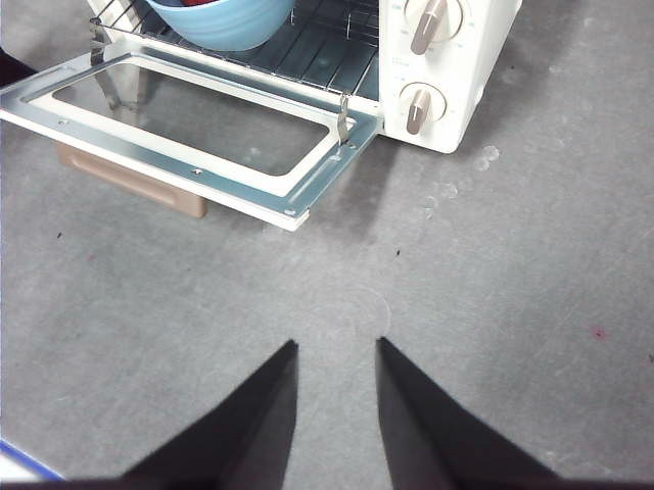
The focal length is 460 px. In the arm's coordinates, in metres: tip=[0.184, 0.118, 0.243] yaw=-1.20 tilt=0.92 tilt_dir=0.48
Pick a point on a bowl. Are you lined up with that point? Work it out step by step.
Bowl: at (220, 20)
Where the gripper would land, going straight down: (378, 456)
Offset right in the image ≈ -0.096 m
Offset up in the image ≈ 0.270 m
Image right, in the arm's axes = (cos(yaw), sin(yaw)) = (cos(-1.20), sin(-1.20)) = (0.362, -0.932)
Image up, in the arm's axes = (-sin(yaw), cos(yaw)) = (0.932, 0.362)
Move = offset right × image right + offset up × image up = -0.096 × (0.362, -0.932) + 0.270 × (0.932, 0.362) = (0.217, 0.187) m
Goal = tip + move = (0.184, 0.118) + (0.217, 0.187) = (0.401, 0.305) m
Distance to move = √(0.217² + 0.187²) = 0.286 m
Lined up (within 0.02 m)? 0.286 ≥ 0.02, so no
